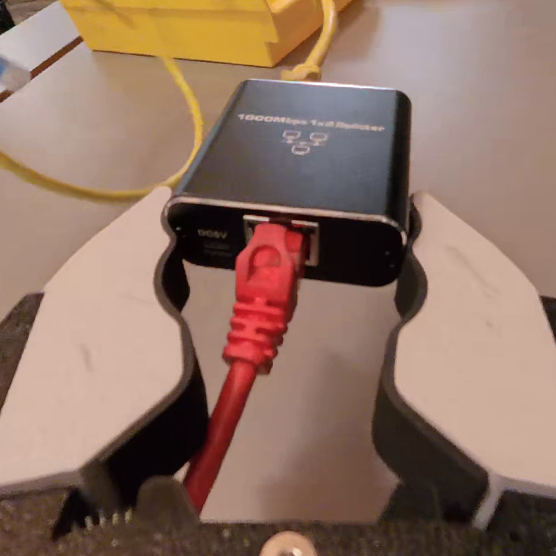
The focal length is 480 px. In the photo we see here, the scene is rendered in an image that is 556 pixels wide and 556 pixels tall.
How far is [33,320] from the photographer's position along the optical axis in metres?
0.086

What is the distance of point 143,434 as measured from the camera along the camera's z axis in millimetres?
69

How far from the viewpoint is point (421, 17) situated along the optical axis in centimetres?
43.3

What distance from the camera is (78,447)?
0.067m

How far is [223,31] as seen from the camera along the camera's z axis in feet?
1.350

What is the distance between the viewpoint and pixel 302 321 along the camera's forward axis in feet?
0.745

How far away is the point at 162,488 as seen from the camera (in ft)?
0.203

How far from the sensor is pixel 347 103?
0.409 ft

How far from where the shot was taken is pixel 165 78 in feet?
1.471
